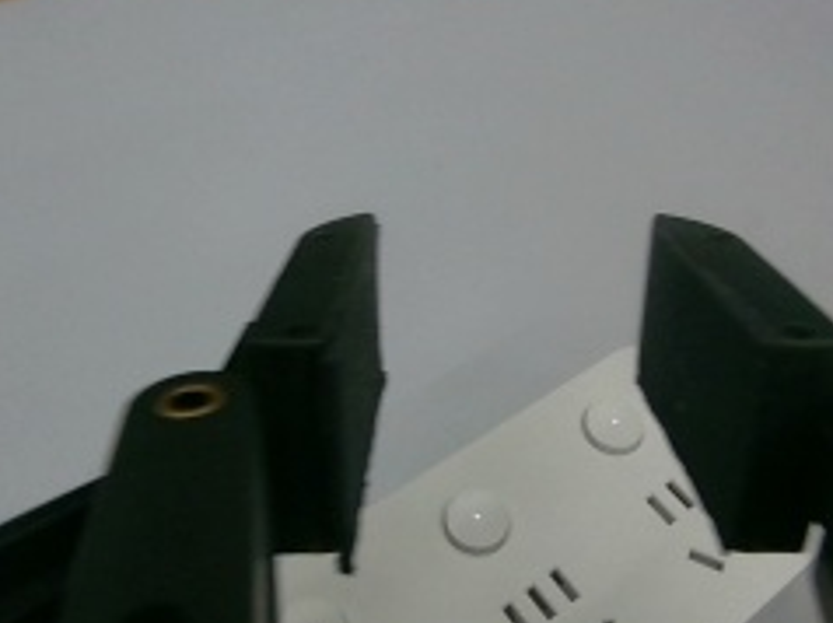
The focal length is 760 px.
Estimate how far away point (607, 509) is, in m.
0.172
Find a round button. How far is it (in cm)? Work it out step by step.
Position in the image: (477, 512)
Endpoints: (446, 521), (509, 521)
Span in pixels = 509 - 446 = 63 px
Physical span ≈ 1.4 cm
Distance from the camera = focal length · physical span / span in pixels = 760 · 1.4 / 63 = 16.9 cm
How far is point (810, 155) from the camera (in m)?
0.306
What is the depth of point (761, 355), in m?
0.077
